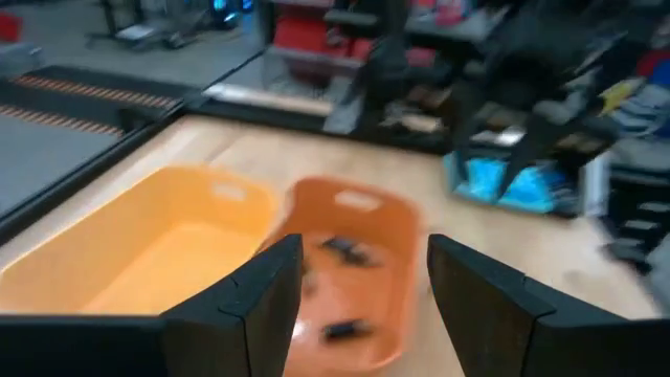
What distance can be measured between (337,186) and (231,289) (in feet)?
1.030

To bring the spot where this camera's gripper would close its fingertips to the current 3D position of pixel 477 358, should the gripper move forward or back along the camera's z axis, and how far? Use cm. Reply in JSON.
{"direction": "back", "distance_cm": 3.1}

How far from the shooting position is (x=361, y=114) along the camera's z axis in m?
0.652

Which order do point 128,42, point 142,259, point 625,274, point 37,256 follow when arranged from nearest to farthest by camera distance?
point 37,256 < point 142,259 < point 625,274 < point 128,42

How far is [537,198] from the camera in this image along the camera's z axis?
0.524 metres

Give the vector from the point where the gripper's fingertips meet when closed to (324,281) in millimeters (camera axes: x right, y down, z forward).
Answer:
(-25, 74, 248)

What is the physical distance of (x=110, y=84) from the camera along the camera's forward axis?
2.949 m

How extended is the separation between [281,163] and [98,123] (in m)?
2.458

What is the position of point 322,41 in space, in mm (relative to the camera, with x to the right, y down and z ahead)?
(-111, -1114, 2500)

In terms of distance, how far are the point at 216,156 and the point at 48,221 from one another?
0.230 meters

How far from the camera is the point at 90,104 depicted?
102.53 inches

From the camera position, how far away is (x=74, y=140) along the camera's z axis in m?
2.148

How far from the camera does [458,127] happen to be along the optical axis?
287mm

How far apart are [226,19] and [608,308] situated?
18.799 feet

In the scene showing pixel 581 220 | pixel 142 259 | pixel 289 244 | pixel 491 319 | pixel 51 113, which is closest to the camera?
pixel 491 319

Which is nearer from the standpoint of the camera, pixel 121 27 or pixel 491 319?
pixel 491 319

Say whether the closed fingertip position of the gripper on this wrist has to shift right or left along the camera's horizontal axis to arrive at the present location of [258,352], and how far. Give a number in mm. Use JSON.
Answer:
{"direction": "left", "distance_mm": 26}

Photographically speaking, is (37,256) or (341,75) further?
(341,75)

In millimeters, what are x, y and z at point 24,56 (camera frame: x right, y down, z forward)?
(-2810, -1222, 3019)

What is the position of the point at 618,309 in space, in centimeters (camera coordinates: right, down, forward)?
(32.5, 13.6, 38.9)

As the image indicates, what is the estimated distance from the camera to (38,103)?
2.521 m

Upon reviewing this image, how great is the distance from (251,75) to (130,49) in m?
1.558

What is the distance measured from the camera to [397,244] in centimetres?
37.6

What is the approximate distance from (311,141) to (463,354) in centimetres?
56.0

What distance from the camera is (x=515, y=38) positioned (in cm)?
26.3

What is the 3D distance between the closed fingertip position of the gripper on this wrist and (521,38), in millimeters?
242

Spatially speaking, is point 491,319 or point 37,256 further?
point 37,256
